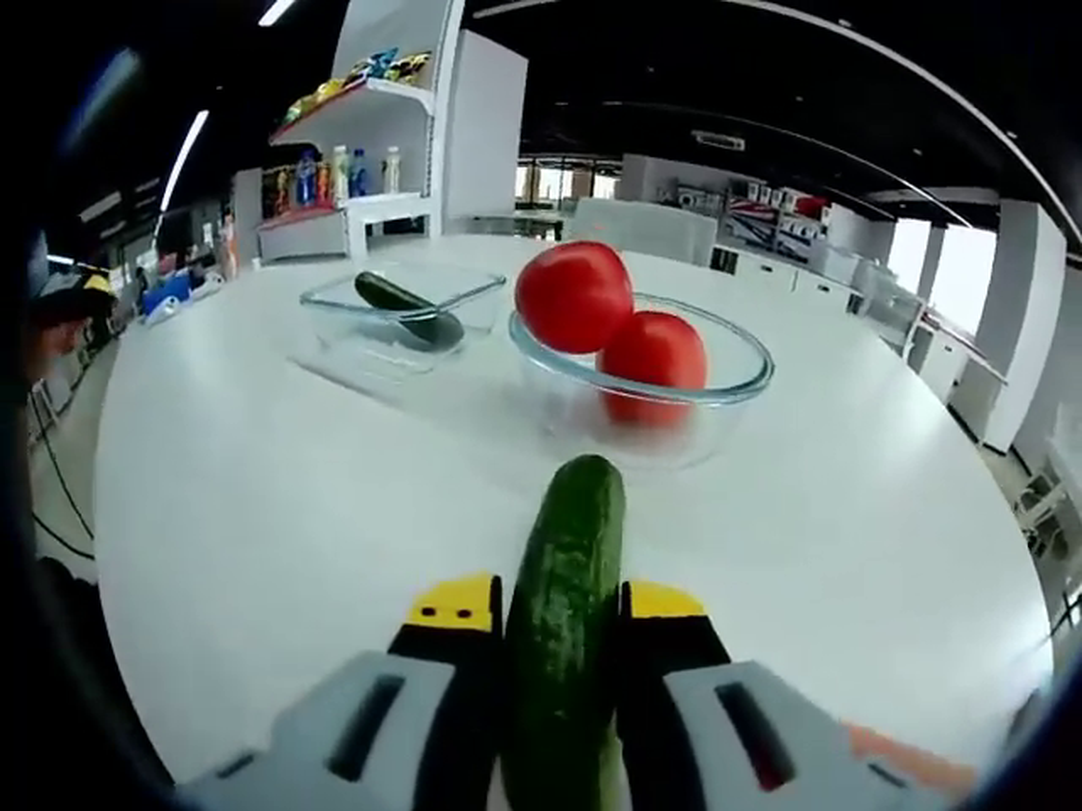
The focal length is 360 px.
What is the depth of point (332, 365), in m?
0.276
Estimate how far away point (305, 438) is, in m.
0.192
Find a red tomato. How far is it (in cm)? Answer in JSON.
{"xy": [572, 294], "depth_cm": 18.1}
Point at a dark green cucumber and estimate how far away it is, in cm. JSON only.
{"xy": [389, 291], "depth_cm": 31.5}
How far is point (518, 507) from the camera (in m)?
0.169
